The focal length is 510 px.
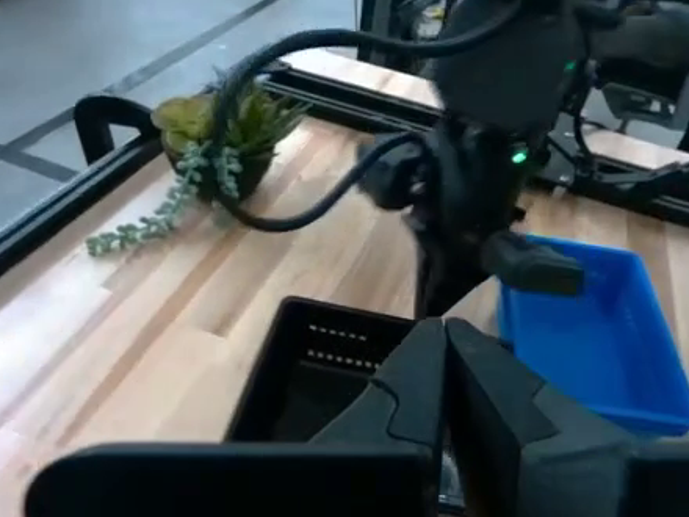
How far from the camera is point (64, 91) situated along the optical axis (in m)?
2.184

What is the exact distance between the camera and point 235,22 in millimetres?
2804

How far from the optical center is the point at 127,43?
2.535 m

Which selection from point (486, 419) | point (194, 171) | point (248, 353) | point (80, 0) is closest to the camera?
point (486, 419)

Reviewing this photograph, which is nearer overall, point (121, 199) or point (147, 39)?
point (121, 199)

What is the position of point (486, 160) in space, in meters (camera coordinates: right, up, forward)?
(0.076, 0.052, 0.263)

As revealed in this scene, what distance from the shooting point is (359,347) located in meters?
0.365

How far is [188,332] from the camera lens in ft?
1.311

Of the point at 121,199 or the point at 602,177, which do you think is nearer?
the point at 121,199

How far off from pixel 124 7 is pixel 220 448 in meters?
3.313

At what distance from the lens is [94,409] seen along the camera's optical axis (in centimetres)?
35.4

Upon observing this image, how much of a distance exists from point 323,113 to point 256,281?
11.10 inches

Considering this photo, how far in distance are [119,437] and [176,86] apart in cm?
218.3

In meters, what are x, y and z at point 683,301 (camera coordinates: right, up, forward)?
(0.325, -0.042, 0.450)

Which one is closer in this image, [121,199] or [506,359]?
[506,359]

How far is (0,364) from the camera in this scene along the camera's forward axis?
37.5 cm

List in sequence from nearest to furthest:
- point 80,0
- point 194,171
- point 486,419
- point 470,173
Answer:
point 486,419 < point 470,173 < point 194,171 < point 80,0

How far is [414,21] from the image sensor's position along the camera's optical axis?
1.873 m

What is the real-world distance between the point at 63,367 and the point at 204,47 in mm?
2495

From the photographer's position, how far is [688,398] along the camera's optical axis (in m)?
0.291

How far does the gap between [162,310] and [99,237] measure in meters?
0.099

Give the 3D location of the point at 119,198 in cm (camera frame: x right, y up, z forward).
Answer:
(-20.9, 5.7, 50.3)

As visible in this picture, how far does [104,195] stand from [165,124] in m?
0.093
